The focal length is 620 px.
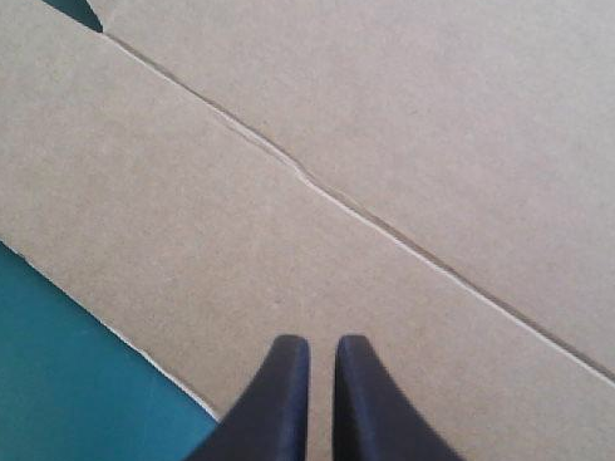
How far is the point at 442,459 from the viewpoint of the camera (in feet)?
0.258

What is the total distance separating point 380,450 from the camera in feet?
0.262

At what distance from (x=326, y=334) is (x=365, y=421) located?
16.0cm

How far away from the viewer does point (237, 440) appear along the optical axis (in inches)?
3.22

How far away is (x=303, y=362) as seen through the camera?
105 mm

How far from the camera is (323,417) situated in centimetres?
23.5

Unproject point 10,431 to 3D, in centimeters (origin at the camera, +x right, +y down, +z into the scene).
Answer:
(-11.6, 7.8, 24.7)

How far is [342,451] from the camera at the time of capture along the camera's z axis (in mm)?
101

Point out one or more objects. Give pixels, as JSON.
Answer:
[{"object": "broad lid panel", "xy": [454, 96]}]

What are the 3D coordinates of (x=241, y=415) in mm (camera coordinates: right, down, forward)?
(-9, 26, 89)

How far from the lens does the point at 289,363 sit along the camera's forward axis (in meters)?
0.104

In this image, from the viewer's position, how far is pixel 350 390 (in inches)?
3.78
